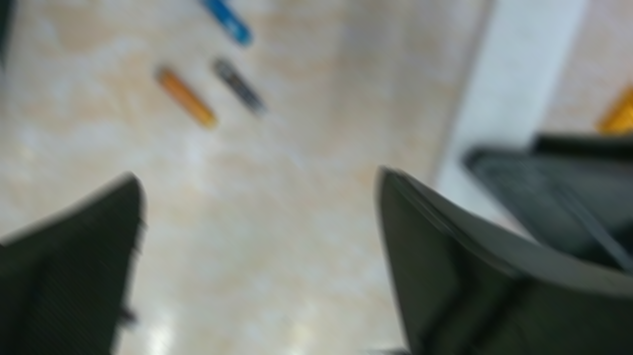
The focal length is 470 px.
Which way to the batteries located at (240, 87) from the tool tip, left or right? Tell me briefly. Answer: left
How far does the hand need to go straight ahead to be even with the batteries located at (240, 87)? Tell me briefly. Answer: 12.2 centimeters from the fingertips.
